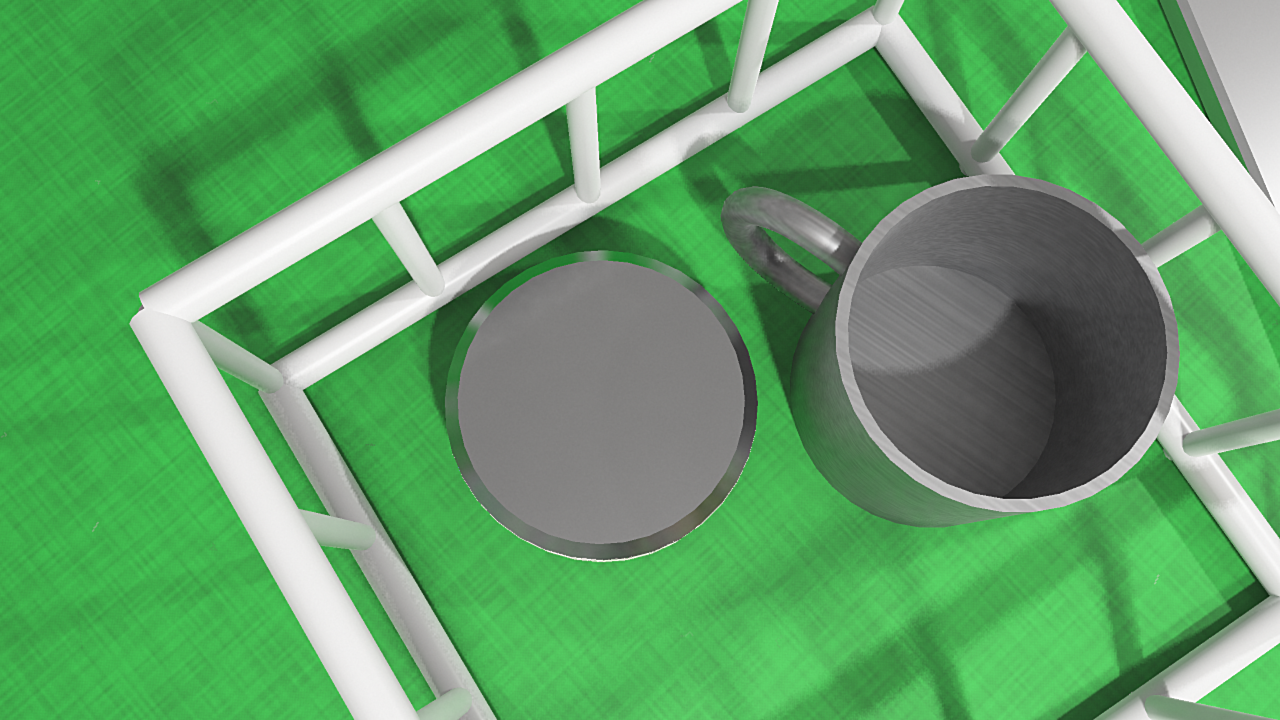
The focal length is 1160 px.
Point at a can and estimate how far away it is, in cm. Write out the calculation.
Position in the image: (601, 405)
Endpoints: (491, 514), (710, 295)
Size in pixels = √((710 − 491)² + (514 − 295)²) = 310 px
True size ≈ 8.4 cm
Depth = focal length × true size ÷ size in pixels = 1160 × 8.4 ÷ 310 = 31.4 cm
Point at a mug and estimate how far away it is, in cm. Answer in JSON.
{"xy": [970, 347], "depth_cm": 34.7}
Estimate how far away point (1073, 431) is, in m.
0.32
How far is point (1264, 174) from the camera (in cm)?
35.0
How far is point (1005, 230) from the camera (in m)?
0.31
